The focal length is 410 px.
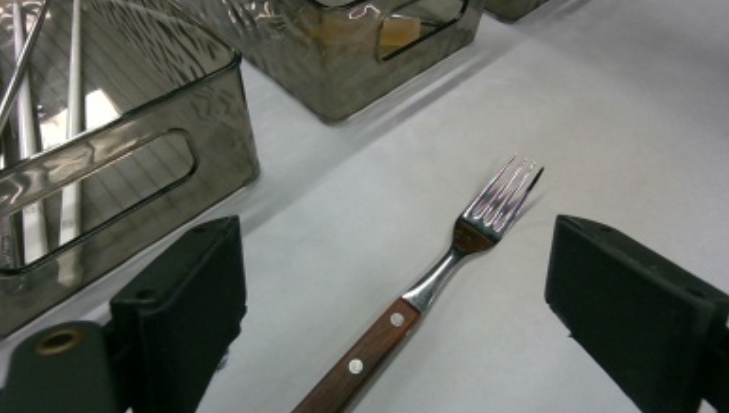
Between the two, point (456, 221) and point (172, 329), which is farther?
point (456, 221)

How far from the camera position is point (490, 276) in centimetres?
20.3

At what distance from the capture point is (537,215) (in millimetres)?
225

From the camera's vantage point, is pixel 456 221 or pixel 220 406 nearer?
pixel 220 406

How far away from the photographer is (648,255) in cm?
7.6

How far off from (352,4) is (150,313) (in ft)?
0.589

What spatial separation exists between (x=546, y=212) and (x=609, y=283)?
6.21 inches

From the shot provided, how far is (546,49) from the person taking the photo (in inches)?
12.50

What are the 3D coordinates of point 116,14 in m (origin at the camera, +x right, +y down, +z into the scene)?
(-0.166, -0.129, 0.273)

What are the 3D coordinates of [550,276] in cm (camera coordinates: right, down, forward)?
(4.4, 1.7, 9.7)

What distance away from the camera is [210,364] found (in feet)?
0.258

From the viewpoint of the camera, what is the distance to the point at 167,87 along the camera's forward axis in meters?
0.265

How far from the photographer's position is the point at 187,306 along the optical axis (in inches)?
2.74

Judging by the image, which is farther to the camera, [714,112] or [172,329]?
[714,112]

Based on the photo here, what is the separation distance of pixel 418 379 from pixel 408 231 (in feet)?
0.244

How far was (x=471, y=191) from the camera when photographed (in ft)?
0.764

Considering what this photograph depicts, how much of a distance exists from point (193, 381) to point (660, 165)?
28.5 centimetres
